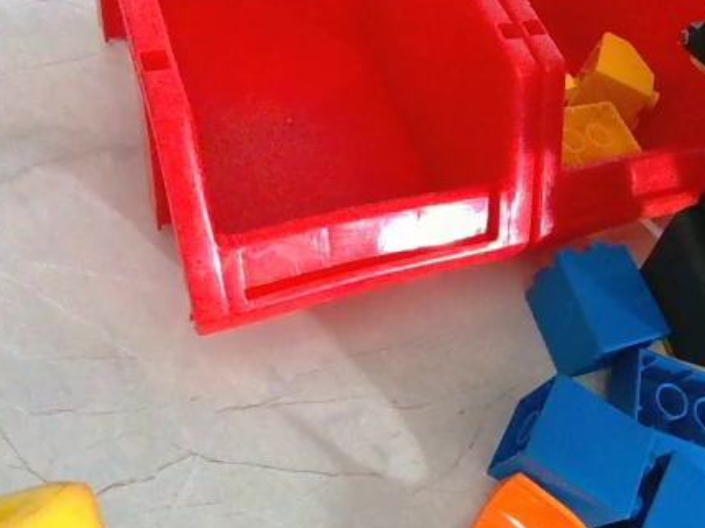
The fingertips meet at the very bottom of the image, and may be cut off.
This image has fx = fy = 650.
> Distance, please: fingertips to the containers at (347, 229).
Roughly 12.0 cm
